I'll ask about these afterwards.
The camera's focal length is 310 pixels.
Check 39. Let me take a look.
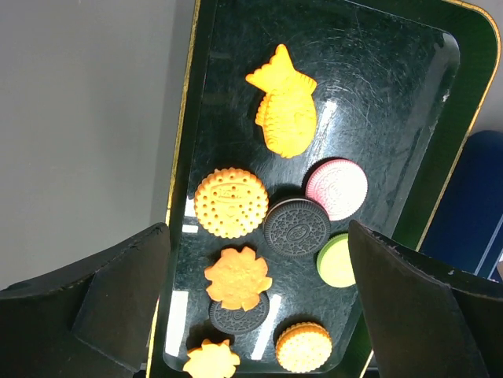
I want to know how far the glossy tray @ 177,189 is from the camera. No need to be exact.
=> about 0.19 metres
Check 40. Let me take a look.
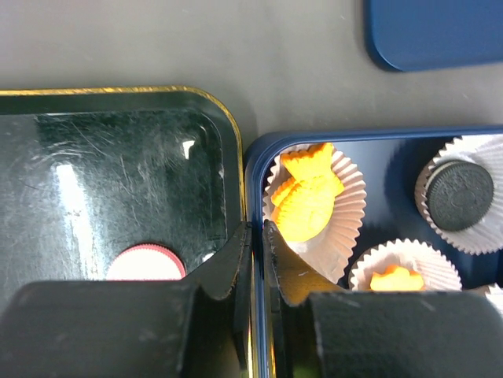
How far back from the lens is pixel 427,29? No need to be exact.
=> about 0.18 metres
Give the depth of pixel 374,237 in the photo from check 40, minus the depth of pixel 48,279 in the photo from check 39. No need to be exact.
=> 0.13 metres
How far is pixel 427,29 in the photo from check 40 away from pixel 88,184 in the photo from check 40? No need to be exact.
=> about 0.22 metres
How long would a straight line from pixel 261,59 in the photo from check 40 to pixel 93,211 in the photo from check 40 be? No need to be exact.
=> about 0.13 metres
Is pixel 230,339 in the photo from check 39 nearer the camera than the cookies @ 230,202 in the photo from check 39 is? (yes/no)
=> no
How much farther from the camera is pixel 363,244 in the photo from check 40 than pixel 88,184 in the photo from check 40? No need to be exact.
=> about 0.03 metres
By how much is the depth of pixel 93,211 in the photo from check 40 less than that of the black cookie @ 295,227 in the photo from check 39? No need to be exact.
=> 0.03 metres
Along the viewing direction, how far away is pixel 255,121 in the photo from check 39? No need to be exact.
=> about 0.19 metres
